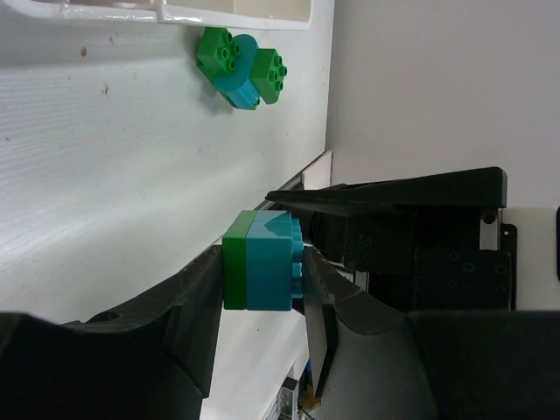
what's the real distance the point at [210, 371] to the point at [63, 63]
(in centimeters) Just the number.
20.3
the depth at the point at [438, 178], in centimeters? Just the number.
19.0
How long would a straight line from the point at [485, 382] to the point at [216, 147] be, in centimeters? Just the number.
36.7
